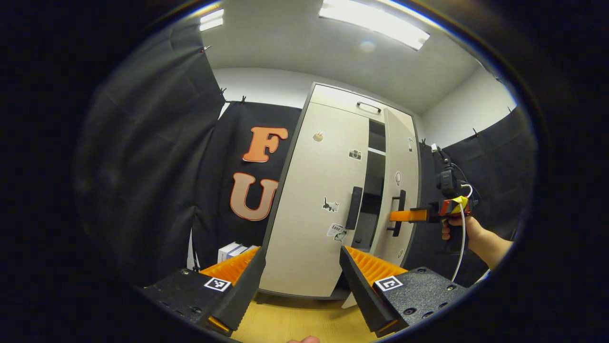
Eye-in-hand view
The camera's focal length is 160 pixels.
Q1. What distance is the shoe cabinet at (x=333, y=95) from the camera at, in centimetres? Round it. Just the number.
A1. 59

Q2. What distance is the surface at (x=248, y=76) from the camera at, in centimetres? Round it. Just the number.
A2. 207

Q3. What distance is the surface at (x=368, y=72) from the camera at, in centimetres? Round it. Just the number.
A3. 189

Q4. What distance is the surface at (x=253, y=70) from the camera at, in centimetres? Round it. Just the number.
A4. 210

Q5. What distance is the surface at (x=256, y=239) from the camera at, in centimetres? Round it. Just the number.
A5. 87

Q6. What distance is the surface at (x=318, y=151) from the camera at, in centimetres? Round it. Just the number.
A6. 49

